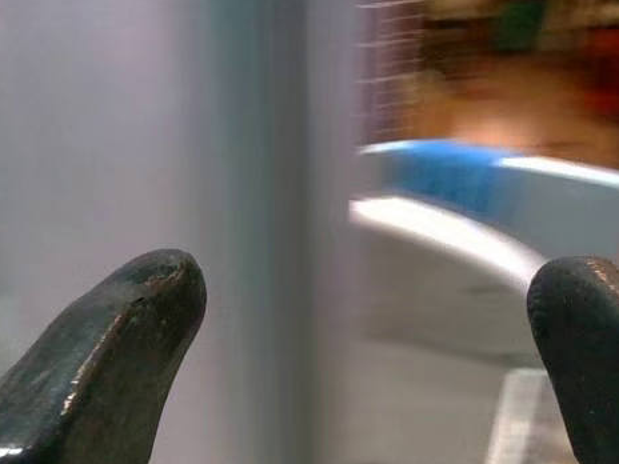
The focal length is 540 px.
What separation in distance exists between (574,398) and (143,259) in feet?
0.247

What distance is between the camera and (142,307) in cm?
7.7

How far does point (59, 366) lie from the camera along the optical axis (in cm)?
6.4

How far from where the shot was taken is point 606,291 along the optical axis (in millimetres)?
78

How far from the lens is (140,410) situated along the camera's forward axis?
0.255ft

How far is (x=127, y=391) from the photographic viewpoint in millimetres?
72

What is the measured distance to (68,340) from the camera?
68 mm

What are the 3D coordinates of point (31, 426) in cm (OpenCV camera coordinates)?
(-3.0, 2.1, 5.7)

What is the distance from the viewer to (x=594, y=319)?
3.06 inches

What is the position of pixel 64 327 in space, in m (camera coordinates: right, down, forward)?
(-0.033, 0.013, 0.073)

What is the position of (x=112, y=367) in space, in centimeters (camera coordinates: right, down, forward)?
(-2.4, 1.7, 6.7)

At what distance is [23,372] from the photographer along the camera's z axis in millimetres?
66

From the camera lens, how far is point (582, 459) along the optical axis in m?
0.082
